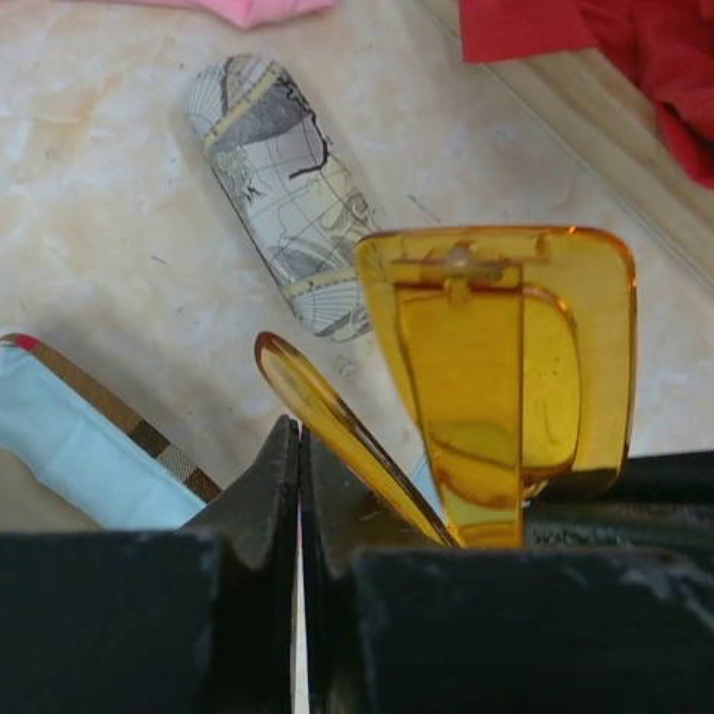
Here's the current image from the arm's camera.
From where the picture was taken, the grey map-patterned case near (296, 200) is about 29 cm away.
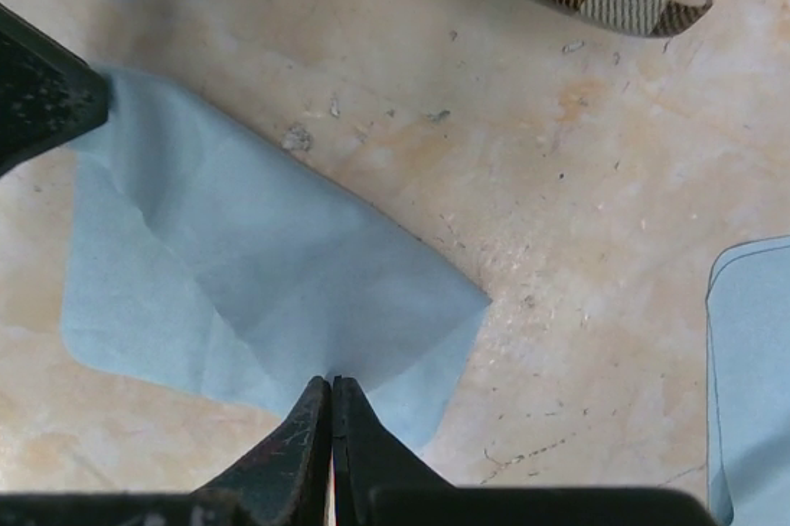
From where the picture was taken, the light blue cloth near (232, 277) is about 18 cm away.
